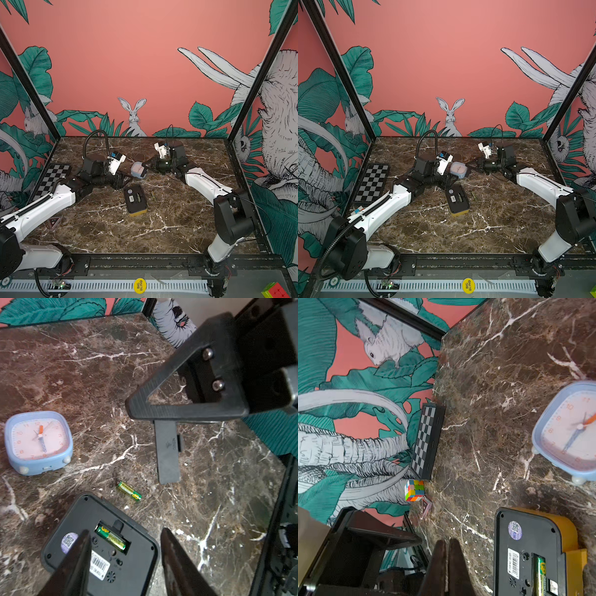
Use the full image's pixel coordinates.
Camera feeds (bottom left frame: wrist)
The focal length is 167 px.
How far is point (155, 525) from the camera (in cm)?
30.2
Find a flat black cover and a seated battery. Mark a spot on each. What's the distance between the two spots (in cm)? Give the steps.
Flat black cover: pixel (168, 452), depth ≈ 12.7 cm
Seated battery: pixel (113, 536), depth ≈ 24.1 cm
Difference across the image ≈ 12.9 cm
Depth difference = 24.1 - 12.7 = 11.4 cm
Distance = √(difference across the image² + depth difference²) = √(12.9² + 11.4²) = 17.2 cm
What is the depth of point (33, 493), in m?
0.257
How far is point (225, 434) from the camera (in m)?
0.494
